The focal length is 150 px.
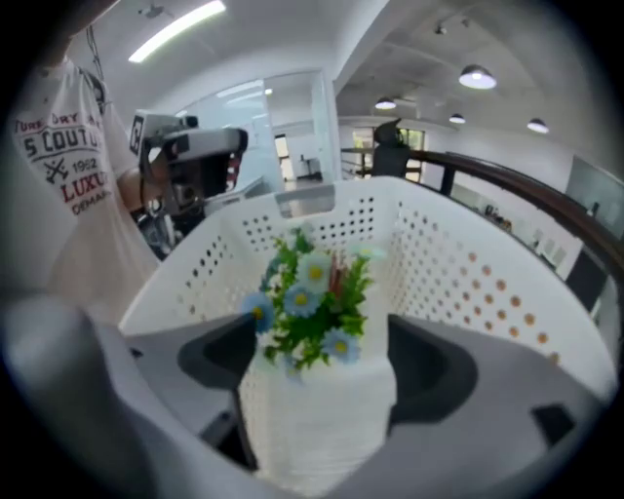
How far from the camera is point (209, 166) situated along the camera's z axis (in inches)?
5.18

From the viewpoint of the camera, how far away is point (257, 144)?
2123 mm

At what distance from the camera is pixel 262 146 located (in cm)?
214.9

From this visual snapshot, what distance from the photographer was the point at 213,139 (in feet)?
0.341

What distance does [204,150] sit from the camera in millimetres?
108

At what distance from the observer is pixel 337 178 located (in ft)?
8.179

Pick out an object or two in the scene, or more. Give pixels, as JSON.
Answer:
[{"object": "white knitted pot", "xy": [317, 419]}, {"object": "basket wall", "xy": [458, 273]}, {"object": "flowers", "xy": [312, 292]}]

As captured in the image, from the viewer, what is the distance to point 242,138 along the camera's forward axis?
118 mm

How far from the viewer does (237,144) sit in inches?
4.53
